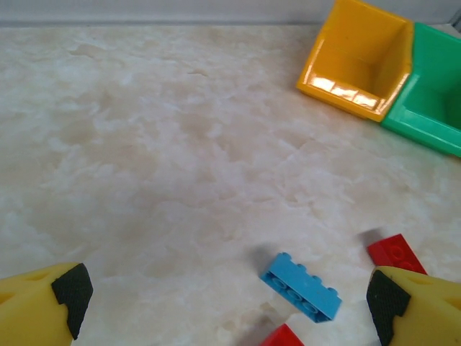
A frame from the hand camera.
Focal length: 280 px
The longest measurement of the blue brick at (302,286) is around 6.4 centimetres.
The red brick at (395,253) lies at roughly 27.7 centimetres from the camera.
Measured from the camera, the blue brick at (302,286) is 23.4 centimetres away.
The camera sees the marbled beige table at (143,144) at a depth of 32.0 centimetres.
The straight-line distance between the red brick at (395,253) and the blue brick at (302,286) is 11.4 centimetres.
